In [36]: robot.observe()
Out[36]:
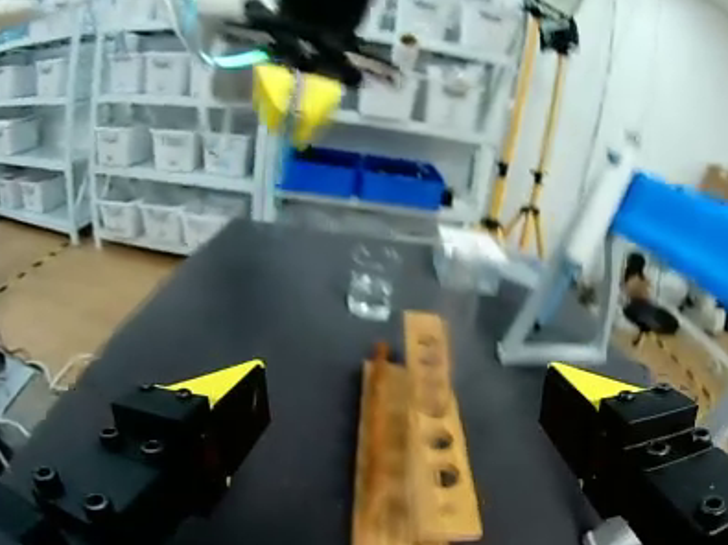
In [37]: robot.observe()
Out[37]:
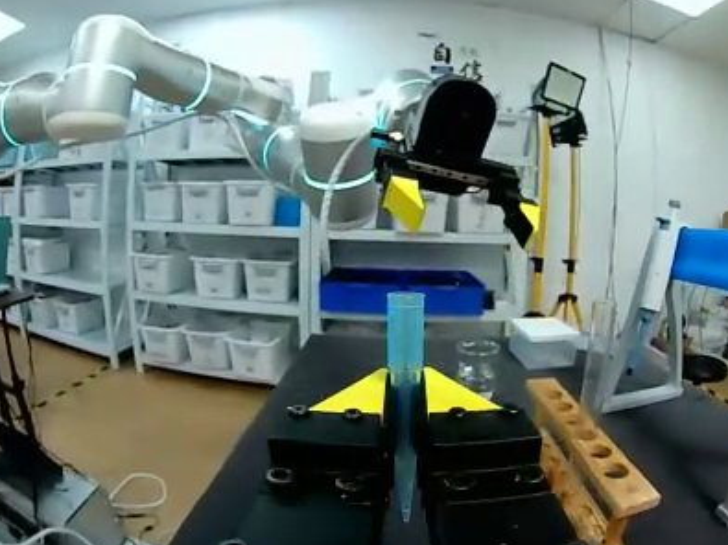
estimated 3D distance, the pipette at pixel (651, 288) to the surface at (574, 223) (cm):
184
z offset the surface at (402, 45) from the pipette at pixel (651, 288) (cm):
194
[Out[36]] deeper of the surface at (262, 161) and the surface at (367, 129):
surface at (367, 129)
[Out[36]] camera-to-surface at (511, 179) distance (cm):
234
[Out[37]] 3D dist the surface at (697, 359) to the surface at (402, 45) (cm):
266
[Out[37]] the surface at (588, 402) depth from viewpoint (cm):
28
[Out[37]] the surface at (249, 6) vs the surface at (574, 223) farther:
surface at (249, 6)
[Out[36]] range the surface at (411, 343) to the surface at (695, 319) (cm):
288
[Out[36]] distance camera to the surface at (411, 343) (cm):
34
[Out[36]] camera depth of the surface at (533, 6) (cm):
131
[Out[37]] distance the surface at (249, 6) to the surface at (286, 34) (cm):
45
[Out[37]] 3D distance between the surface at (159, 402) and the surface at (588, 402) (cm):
218
